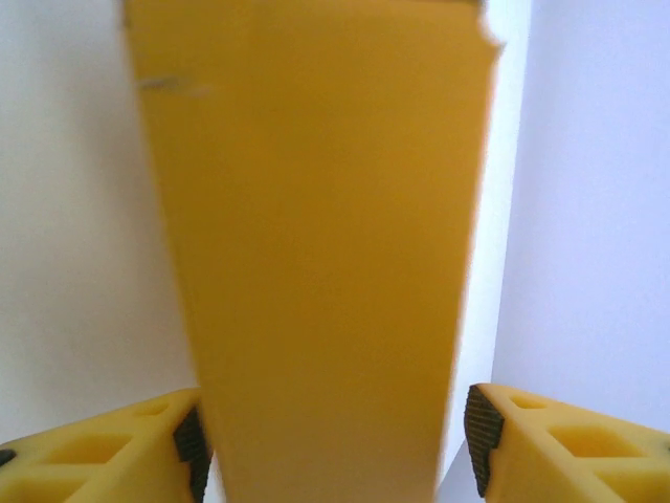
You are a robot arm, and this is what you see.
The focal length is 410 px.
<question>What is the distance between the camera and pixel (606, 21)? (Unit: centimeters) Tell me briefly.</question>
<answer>Somewhere near 34.6 centimetres.</answer>
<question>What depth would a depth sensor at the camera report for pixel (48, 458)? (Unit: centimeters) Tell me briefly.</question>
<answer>6.4 centimetres from the camera.</answer>
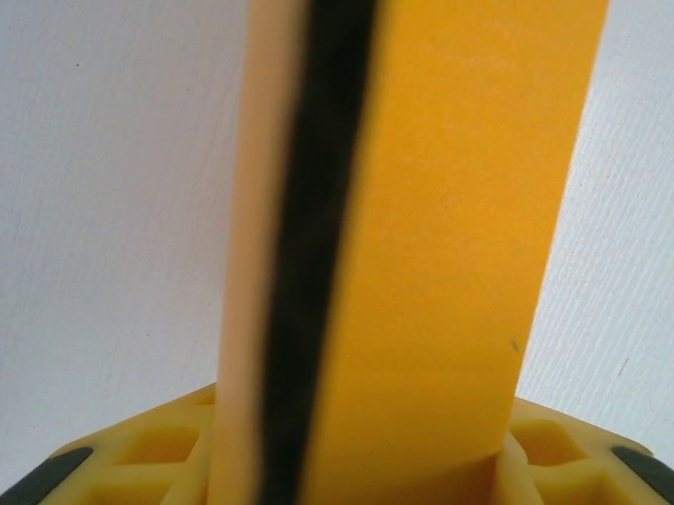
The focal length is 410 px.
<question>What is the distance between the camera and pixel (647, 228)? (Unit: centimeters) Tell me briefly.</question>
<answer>Somewhere near 16.8 centimetres.</answer>
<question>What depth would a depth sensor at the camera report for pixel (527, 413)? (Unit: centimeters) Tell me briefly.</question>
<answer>7.3 centimetres from the camera.</answer>
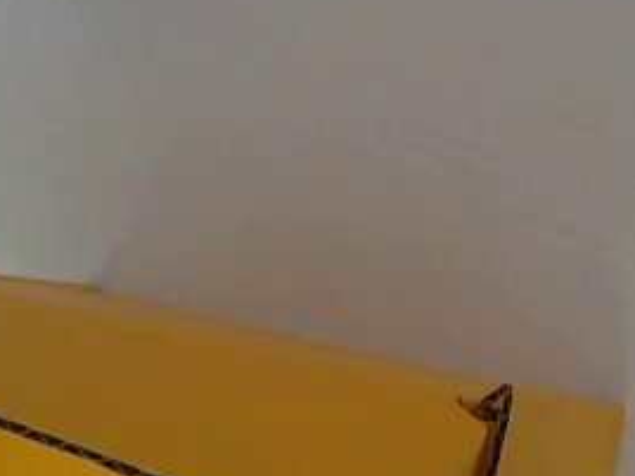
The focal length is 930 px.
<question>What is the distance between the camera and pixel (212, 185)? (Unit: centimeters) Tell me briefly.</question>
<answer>Somewhere near 25.1 centimetres.</answer>
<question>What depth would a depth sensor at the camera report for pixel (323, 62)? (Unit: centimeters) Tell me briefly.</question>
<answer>24.1 centimetres from the camera.</answer>
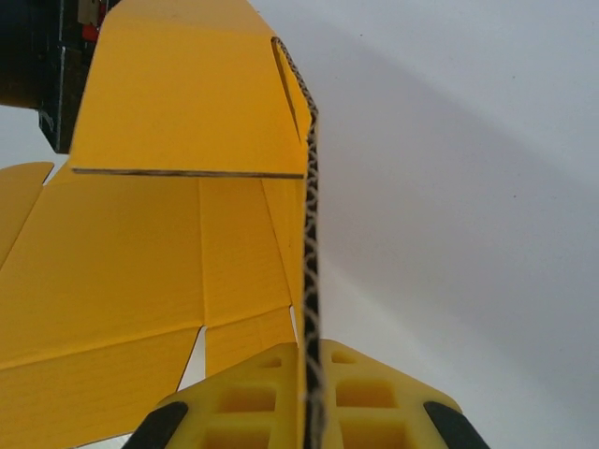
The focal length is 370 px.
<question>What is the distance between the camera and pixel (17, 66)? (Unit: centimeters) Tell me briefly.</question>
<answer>Somewhere near 13.6 centimetres.</answer>
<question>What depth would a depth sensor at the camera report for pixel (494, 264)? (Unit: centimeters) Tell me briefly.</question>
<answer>25.7 centimetres from the camera.</answer>
